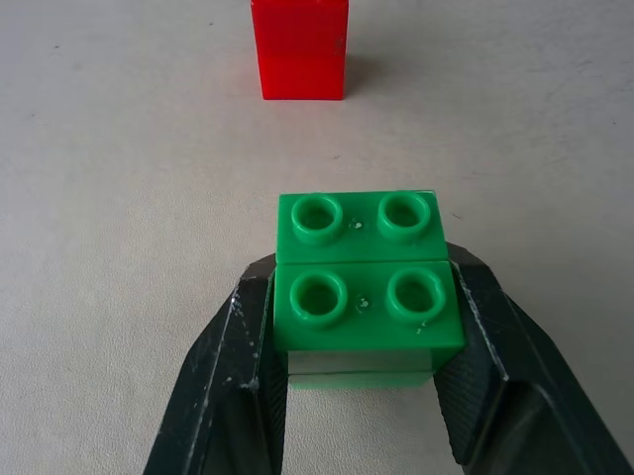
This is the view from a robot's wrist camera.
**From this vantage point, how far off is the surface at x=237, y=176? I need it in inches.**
5.3

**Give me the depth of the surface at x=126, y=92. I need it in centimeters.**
15.2

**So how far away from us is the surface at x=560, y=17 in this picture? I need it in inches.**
6.8

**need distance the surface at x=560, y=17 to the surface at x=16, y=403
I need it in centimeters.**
24.6

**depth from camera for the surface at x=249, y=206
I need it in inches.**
5.0

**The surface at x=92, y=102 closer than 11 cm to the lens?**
Nope

